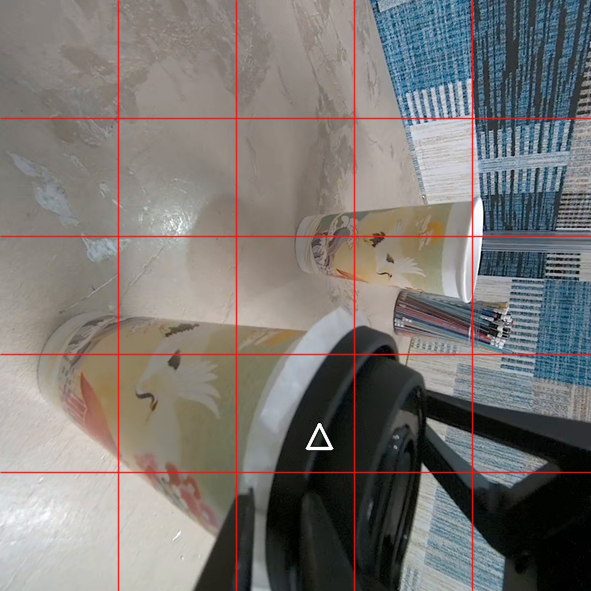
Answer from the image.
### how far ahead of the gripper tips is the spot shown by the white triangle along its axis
0.6 centimeters.

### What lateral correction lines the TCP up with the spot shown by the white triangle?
1.0 centimeters to the right.

